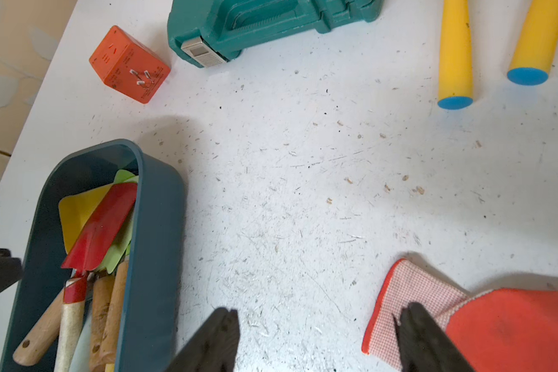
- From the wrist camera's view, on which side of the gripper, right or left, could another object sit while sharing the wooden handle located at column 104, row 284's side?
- Left.
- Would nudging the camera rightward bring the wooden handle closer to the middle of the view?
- No.
